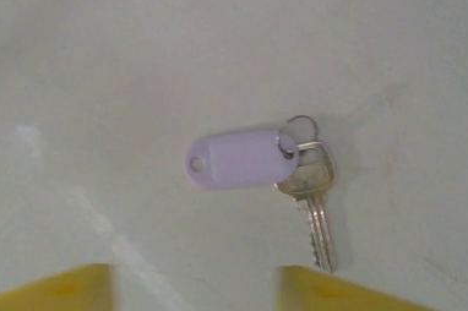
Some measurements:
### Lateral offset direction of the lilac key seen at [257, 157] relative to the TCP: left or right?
right

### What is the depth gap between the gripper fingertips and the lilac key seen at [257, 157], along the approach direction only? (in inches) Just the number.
4.1

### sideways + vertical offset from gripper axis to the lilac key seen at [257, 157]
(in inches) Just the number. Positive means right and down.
[1.0, 1.4]

